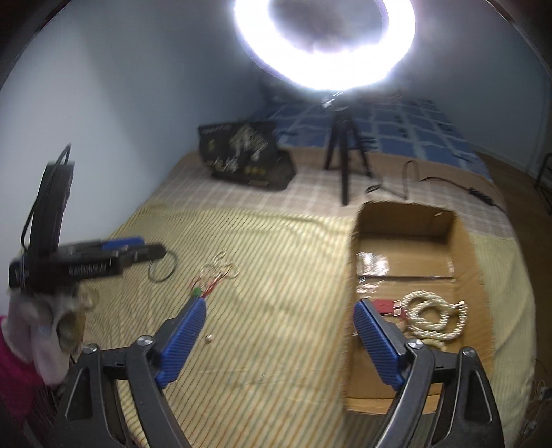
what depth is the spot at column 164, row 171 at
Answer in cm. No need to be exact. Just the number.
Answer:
60
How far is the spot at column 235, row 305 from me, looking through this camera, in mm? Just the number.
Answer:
291
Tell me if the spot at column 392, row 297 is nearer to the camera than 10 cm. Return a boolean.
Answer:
False
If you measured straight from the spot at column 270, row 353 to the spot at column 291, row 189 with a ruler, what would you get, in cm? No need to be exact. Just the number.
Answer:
32
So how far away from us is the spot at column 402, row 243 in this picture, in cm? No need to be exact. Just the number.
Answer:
29
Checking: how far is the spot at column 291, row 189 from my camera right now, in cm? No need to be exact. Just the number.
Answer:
44
